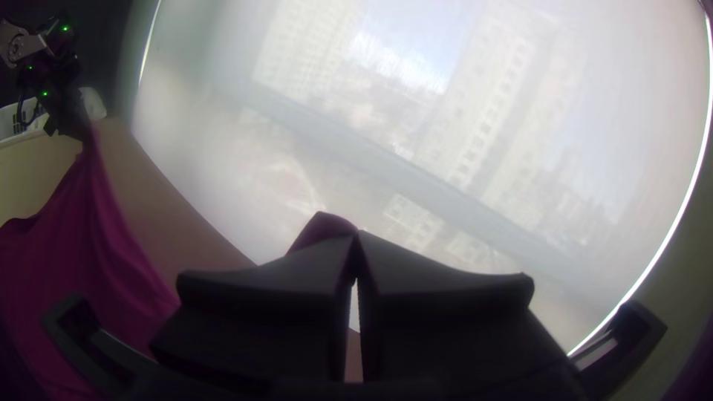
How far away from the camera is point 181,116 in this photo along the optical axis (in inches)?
26.94

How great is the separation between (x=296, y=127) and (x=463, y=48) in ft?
1.255

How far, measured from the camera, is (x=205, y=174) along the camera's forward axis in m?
0.695

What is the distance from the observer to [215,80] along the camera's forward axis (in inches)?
23.70

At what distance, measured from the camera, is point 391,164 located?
498mm

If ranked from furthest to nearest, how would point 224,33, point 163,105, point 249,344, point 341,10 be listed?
1. point 163,105
2. point 224,33
3. point 341,10
4. point 249,344

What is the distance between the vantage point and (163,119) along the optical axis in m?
0.732

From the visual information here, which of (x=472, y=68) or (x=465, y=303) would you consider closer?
(x=465, y=303)

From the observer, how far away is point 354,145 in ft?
1.690

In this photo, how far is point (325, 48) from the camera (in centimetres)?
48.2

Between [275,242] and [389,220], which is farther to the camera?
[275,242]

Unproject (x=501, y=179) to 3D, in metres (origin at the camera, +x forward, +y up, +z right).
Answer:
(0.424, -0.017, 0.270)

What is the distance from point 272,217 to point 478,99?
54.8 cm

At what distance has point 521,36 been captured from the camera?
34.6 cm

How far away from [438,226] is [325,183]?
0.257m

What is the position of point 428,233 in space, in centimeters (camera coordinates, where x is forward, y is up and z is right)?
(49.9, -13.0, 14.7)

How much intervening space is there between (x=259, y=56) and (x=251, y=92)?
0.093 m

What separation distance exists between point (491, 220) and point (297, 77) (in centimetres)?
50.1

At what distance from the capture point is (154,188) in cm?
39.9

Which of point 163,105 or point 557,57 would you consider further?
point 163,105

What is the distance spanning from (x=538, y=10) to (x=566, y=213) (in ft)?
1.305

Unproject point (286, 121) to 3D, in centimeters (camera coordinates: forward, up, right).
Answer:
(55.6, 11.1, -16.0)

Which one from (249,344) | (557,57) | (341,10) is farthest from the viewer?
(341,10)
